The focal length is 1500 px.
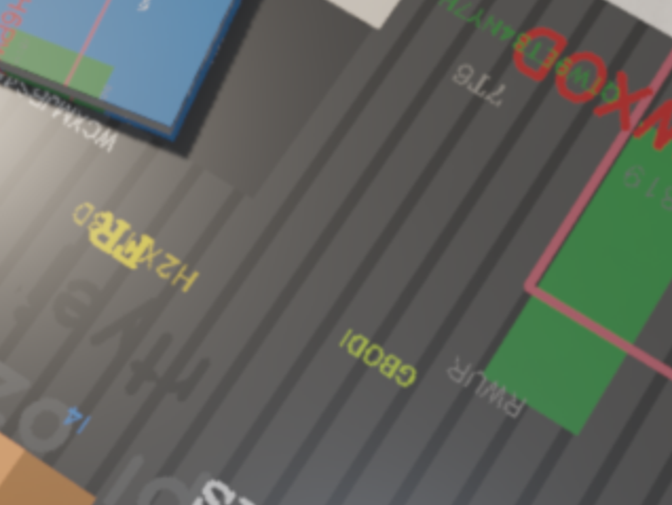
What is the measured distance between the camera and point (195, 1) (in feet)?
1.644

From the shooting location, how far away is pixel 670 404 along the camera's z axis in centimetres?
47.7

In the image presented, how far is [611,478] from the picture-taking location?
469 mm

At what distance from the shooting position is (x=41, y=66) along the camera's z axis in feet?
1.615

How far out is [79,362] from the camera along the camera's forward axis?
476mm

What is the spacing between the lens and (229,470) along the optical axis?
46.7 centimetres

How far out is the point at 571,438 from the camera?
1.551 feet
